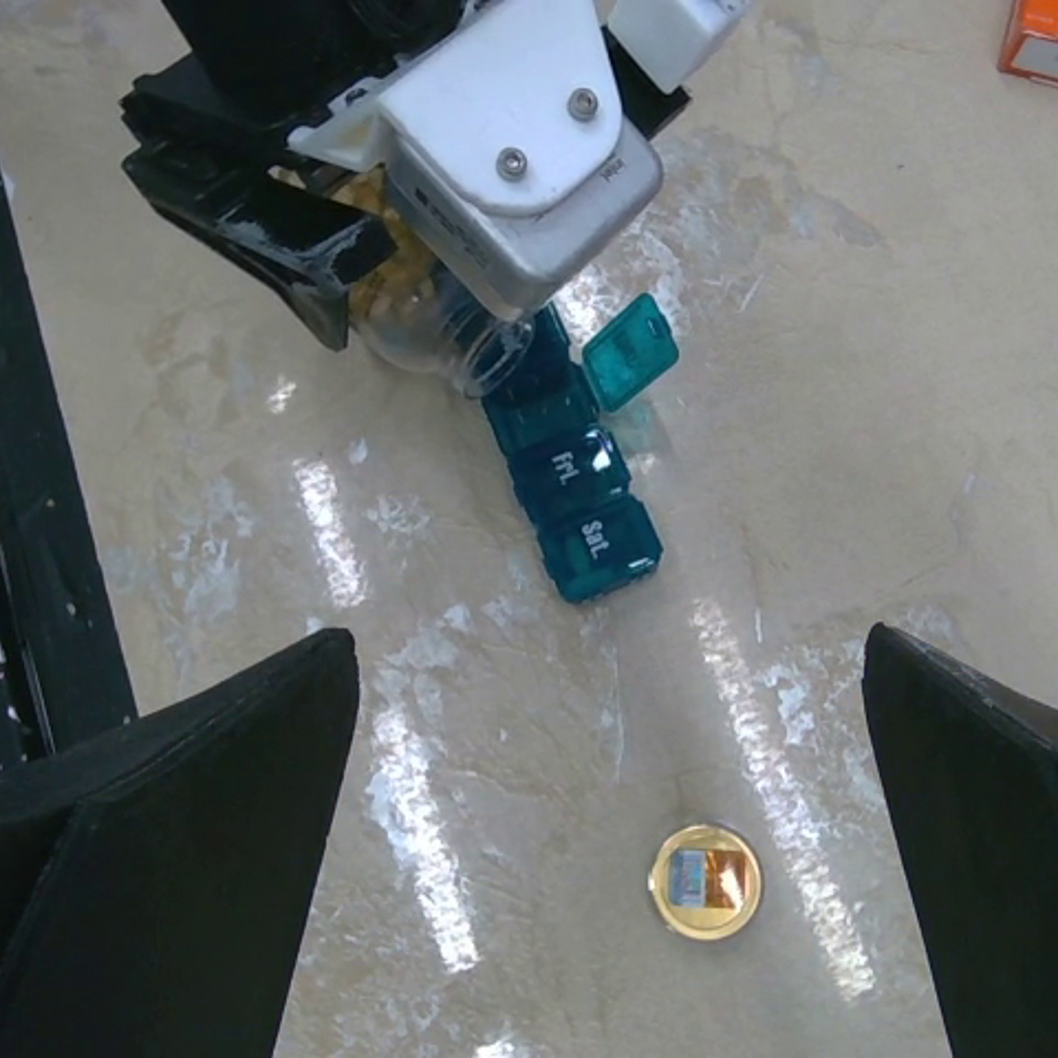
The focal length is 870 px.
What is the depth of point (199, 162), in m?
0.227
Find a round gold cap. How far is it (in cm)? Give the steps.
Pixel: (704, 880)
Endpoints: (680, 831), (732, 934)
Apparent size = sqrt((732 - 680)^2 + (934 - 831)^2) = 115 px
Real size: about 3.6 cm
Distance from the camera = focal length * real size / apparent size = 870 * 3.6 / 115 = 27.2 cm
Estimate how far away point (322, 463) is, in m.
0.339
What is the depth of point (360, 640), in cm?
32.3
